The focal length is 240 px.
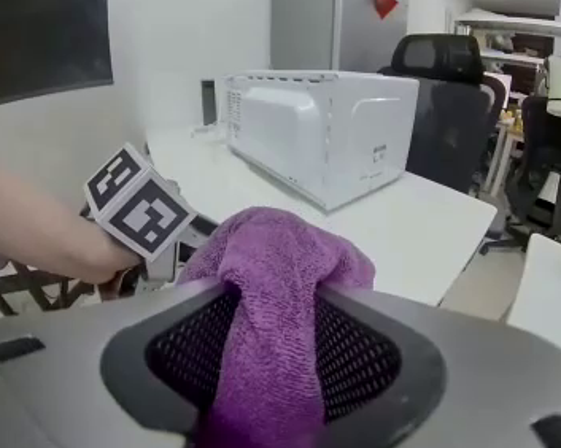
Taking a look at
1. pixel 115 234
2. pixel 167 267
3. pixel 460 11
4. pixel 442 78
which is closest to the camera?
pixel 115 234

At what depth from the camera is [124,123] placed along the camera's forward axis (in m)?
0.915

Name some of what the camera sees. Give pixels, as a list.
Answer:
- cloth (272, 302)

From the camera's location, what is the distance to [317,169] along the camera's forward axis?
414 millimetres

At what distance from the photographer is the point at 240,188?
0.548 meters

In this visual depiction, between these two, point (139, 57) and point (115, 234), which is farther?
point (139, 57)

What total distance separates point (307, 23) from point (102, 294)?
1151mm

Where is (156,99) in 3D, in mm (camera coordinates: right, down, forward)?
(-589, -552, 933)

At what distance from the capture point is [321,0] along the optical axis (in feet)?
2.256

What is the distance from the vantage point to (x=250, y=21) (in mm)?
938

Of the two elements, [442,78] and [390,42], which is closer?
[442,78]

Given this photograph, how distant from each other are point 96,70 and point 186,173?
0.361 meters

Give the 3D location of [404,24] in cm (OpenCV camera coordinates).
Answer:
(63.4, -93.2, 82.7)

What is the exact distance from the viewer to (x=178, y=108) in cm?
101.4

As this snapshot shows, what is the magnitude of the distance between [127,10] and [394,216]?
1253mm

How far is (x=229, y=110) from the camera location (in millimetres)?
634

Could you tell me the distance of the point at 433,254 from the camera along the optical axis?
0.367m

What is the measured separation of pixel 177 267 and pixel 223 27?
3.919 ft
